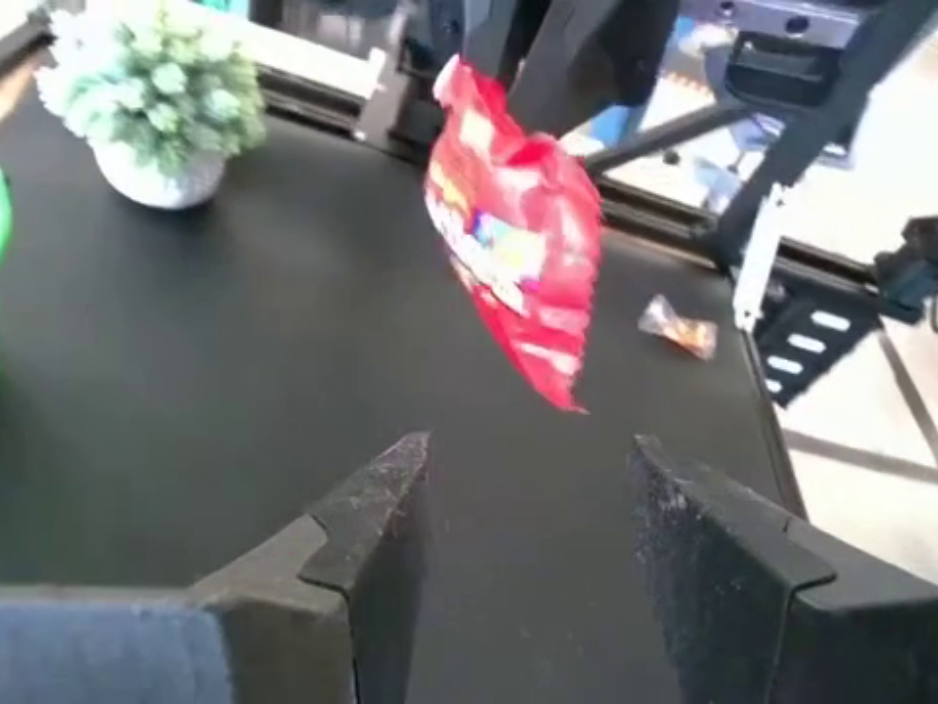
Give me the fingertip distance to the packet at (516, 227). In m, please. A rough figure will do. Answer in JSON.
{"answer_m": 0.06}
